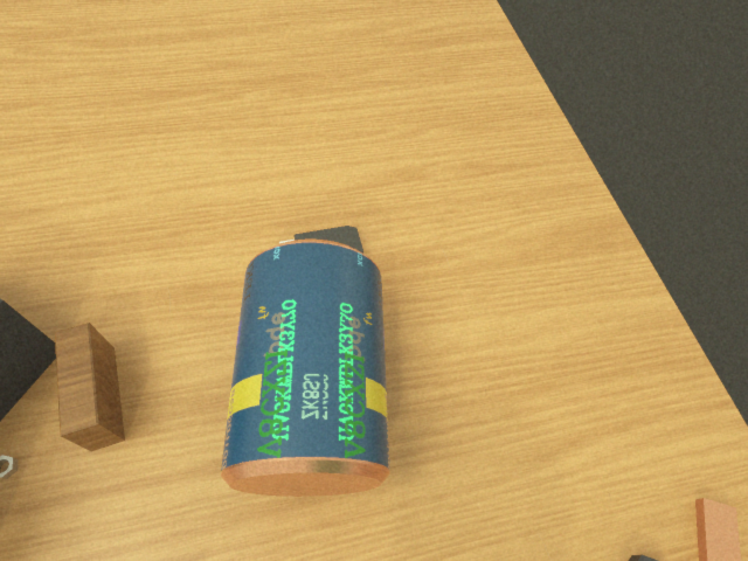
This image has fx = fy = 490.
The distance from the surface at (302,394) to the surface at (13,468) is 16.2 cm.
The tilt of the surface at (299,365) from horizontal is 3 degrees.
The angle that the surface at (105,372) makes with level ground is 90 degrees.
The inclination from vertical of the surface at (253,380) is 52 degrees.
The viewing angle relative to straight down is 31 degrees.
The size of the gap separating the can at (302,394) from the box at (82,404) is 6.0 cm.
